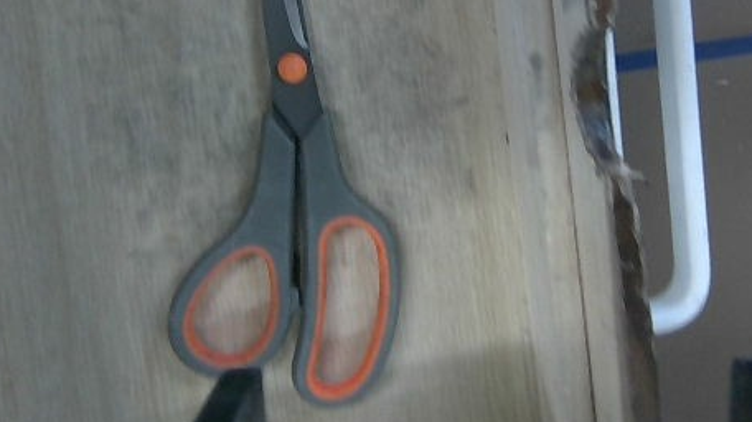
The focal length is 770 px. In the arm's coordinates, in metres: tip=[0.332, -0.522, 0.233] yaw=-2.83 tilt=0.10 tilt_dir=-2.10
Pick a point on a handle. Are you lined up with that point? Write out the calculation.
Handle: pixel (675, 307)
Where the gripper would land: (446, 248)
Error right in the image ≈ 0.074 m
Error up in the image ≈ -0.017 m
Image right, in the arm's axes = (cos(yaw), sin(yaw)) = (cos(-2.83), sin(-2.83)) = (-0.952, -0.307)
Image up, in the arm's axes = (-sin(yaw), cos(yaw)) = (0.307, -0.952)
Move = error right × image right + error up × image up = 0.074 × (-0.952, -0.307) + (-0.017) × (0.307, -0.952) = (-0.076, -0.007) m
New position = tip + move = (0.332, -0.522) + (-0.076, -0.007) = (0.256, -0.529) m
Length of the move = √((-0.076)² + (-0.007)²) = 0.076 m
Lined up (within 0.02 m)? 0.076 ≥ 0.02, so no
